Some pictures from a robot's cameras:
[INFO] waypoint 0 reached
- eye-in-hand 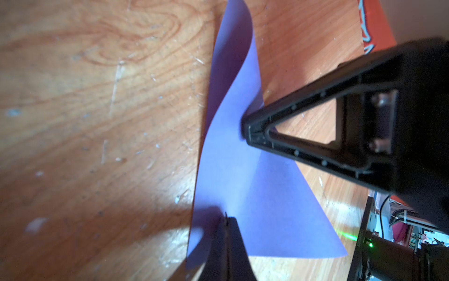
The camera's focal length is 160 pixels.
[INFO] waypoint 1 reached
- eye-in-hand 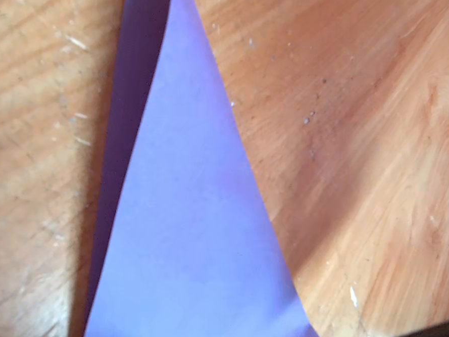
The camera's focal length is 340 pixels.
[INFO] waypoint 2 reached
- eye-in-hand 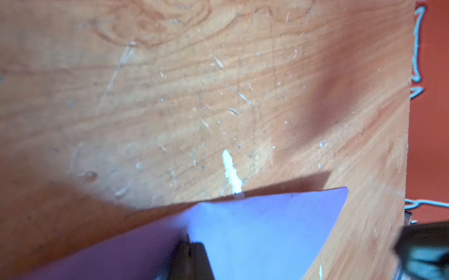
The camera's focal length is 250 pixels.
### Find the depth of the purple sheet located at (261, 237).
About 5.6 inches

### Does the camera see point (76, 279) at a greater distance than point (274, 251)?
No

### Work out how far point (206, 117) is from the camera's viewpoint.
About 3.9 inches

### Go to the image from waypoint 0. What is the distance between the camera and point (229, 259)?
About 2.6 inches

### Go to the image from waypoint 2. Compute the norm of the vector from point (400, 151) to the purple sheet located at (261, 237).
About 13.6 inches

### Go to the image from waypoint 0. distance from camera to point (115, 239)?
About 2.5 inches

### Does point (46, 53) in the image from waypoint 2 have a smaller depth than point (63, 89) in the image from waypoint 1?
Yes

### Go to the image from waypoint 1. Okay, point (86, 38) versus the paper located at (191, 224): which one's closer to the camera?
Point (86, 38)

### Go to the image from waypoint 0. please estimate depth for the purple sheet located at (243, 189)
About 4.2 inches

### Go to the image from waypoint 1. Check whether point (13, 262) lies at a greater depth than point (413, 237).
No

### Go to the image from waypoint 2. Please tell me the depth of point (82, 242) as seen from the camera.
About 2.7 inches

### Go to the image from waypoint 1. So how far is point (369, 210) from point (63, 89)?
About 7.3 inches

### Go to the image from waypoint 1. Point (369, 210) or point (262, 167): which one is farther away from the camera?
Point (369, 210)

